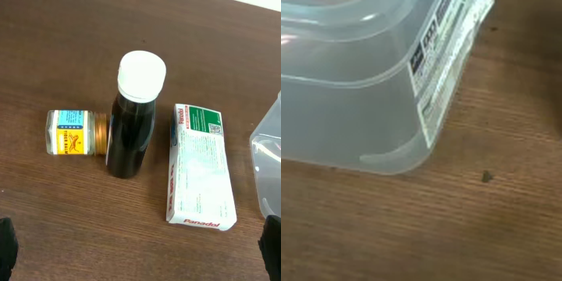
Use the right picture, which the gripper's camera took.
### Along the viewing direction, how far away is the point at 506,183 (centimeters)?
Depth: 22.3 cm.

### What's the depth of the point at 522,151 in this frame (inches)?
The depth is 9.1 in.

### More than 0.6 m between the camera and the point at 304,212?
nope

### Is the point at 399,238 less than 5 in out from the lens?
nope

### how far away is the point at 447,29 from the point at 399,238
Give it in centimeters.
Around 8.5 cm, point to point.

